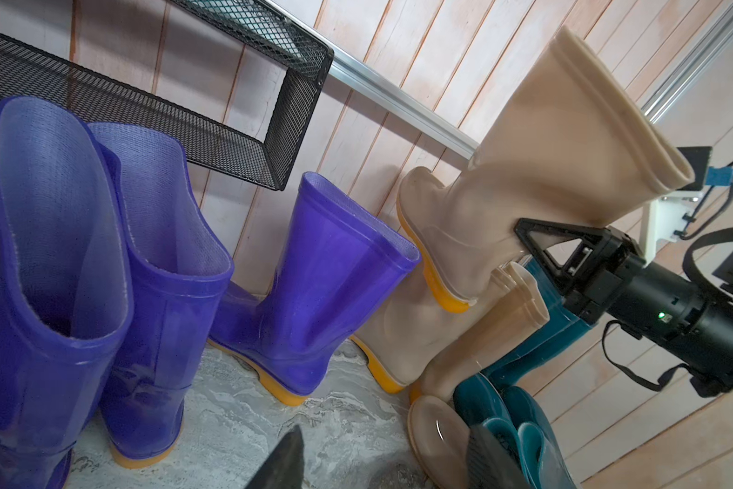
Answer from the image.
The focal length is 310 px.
Sharing only one half of the picture, left or right, which half would mostly show the beige boot at (x=572, y=160)?
(A) left
(B) right
B
Which way should the beige boot at (x=572, y=160) be pushed to move it toward the middle of the photo, left or right?
(A) right
(B) left
B
If someone viewed this photo upside down, would the purple rubber boot at (x=345, y=263) look lower than the beige boot at (x=572, y=160) to them?
(A) yes
(B) no
B
